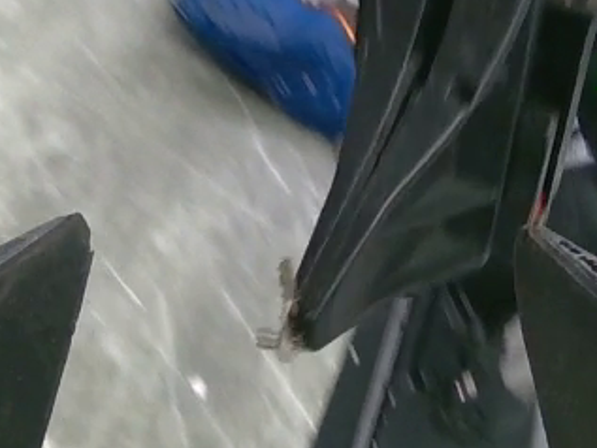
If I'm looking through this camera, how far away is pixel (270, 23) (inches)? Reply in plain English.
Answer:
Close to 19.1 in.
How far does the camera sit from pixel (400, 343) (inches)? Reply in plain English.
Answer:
That's 19.2 in.
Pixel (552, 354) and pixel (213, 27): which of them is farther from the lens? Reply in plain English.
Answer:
Pixel (213, 27) is the farther one.
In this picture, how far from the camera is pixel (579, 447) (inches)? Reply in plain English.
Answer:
4.4 in or so.
